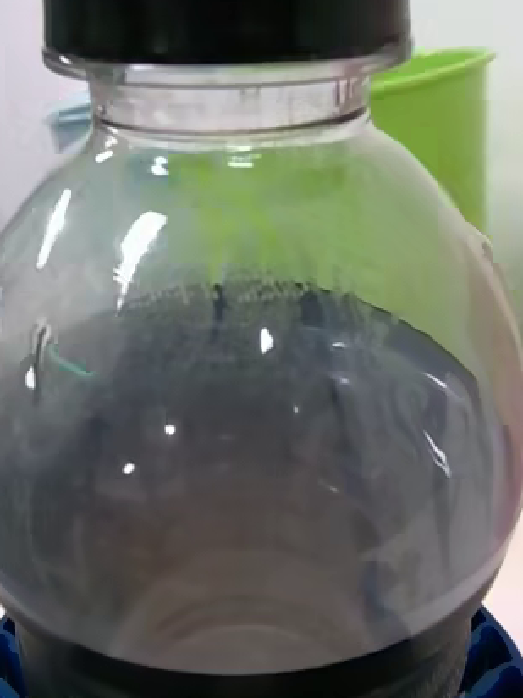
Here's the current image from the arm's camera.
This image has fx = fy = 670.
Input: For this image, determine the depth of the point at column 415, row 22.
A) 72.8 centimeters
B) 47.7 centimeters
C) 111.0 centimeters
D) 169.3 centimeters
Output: B
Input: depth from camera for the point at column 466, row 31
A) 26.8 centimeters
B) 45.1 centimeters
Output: B
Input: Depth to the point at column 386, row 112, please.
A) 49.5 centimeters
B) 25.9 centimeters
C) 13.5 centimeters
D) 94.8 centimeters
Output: B
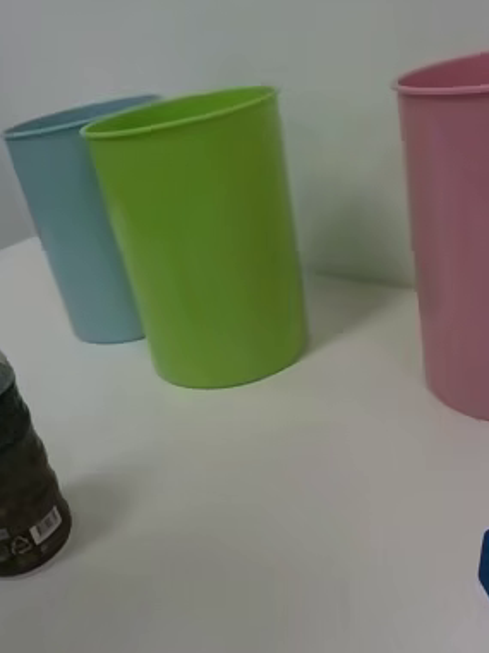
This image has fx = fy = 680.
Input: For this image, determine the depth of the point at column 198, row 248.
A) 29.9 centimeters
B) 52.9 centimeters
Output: B
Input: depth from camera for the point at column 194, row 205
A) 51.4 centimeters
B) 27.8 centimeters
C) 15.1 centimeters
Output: A
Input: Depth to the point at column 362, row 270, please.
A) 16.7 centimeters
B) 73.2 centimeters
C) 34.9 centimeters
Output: B
